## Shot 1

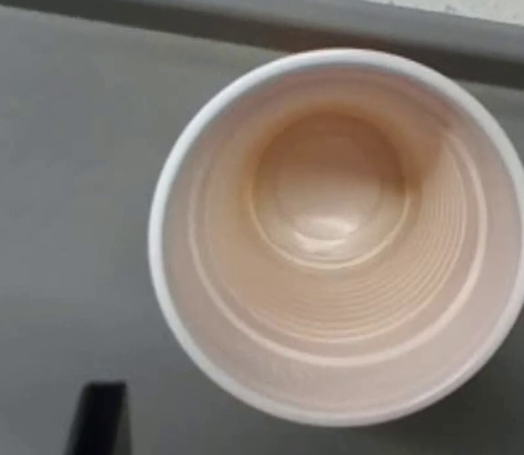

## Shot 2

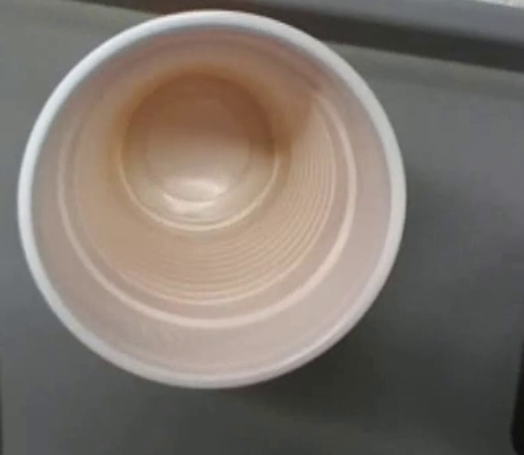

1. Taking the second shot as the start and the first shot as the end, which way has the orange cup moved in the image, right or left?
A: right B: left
A
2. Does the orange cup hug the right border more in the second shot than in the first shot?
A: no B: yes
A
